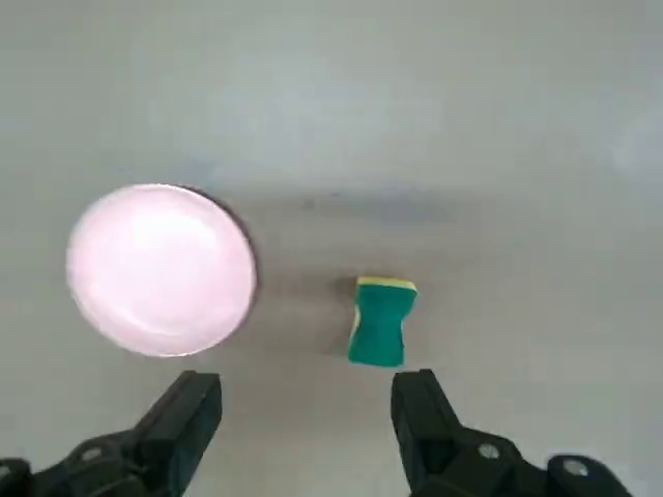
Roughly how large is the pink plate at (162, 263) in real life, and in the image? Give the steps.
True span ≈ 21.4 cm
Opposite edges: (67, 270), (255, 270)
Span in pixels = 255 - 67 = 188 px
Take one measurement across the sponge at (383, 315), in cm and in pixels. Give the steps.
True span ≈ 9.9 cm
Opposite edges: (377, 364), (388, 278)
Span in pixels = sqrt((388 - 377)^2 + (364 - 278)^2) = 87 px
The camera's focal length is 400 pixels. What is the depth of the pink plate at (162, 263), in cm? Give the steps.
Depth = focal length * true span / span in pixels = 400 * 21.4 / 188 = 45.5 cm
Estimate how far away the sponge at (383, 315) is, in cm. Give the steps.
Depth = focal length * true span / span in pixels = 400 * 9.9 / 87 = 45.5 cm
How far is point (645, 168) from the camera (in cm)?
46.1
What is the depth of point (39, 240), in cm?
45.1
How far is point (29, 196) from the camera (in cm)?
44.0
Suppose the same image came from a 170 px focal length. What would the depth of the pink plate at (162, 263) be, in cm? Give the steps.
Depth = focal length * true span / span in pixels = 170 * 21.4 / 188 = 19.4 cm
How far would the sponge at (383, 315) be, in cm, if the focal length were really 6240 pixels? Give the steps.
Depth = focal length * true span / span in pixels = 6240 * 9.9 / 87 = 710.1 cm
